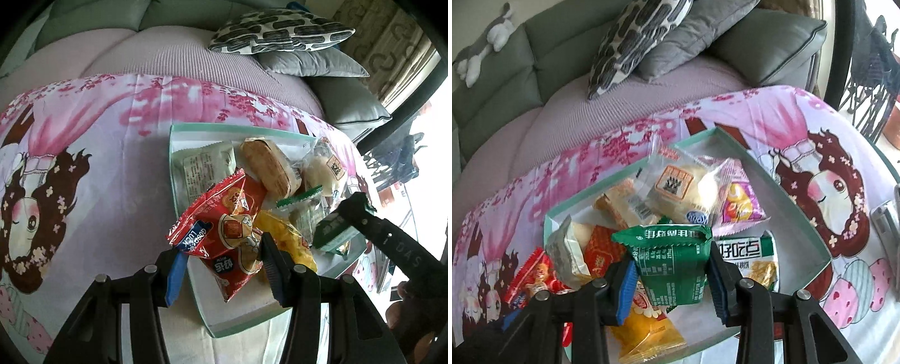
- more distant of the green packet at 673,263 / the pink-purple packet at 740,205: the pink-purple packet
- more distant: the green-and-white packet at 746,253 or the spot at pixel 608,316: the green-and-white packet at 746,253
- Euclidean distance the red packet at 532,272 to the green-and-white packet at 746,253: 204 millimeters
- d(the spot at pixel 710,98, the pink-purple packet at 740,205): 272 millimeters
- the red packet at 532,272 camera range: 131 millimeters
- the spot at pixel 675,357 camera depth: 123 millimeters
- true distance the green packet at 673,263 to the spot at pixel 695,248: 14 millimeters
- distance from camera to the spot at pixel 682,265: 98 millimeters
